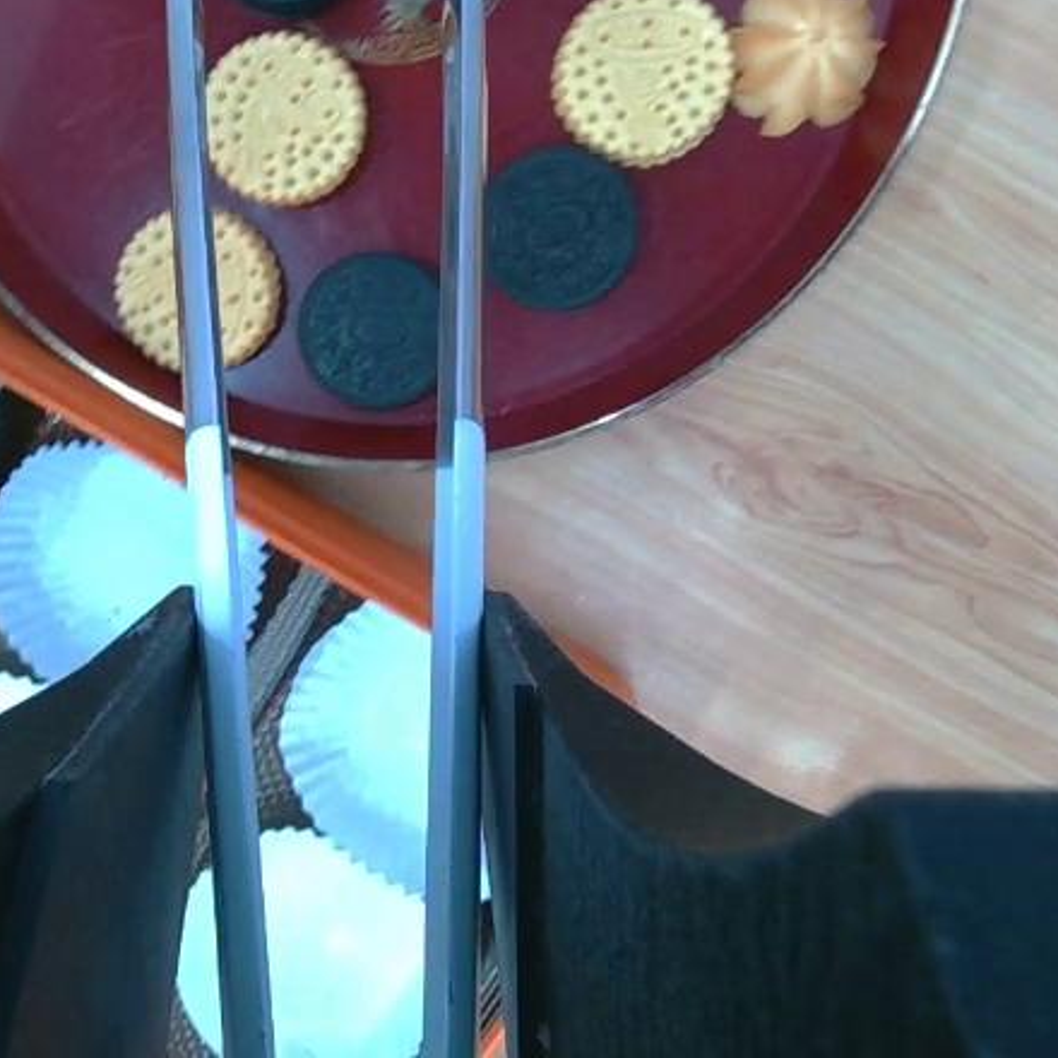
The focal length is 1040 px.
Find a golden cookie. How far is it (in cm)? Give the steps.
Position in the image: (287, 102)
Endpoints: (287, 32), (287, 205)
Size in the image = 205 − 32 = 173 px
True size ≈ 4.8 cm
Depth = focal length × true size ÷ size in the image = 1040 × 4.8 ÷ 173 = 28.9 cm
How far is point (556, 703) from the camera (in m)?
0.097
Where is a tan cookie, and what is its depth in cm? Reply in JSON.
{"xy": [244, 263], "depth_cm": 29.9}
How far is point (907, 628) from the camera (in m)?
0.311
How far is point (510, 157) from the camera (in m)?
0.298
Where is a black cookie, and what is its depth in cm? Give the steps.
Position in the image: (563, 203)
Endpoints: (562, 147), (562, 308)
Size in the image = 308 − 147 = 161 px
True size ≈ 4.5 cm
Depth = focal length × true size ÷ size in the image = 1040 × 4.5 ÷ 161 = 29.1 cm
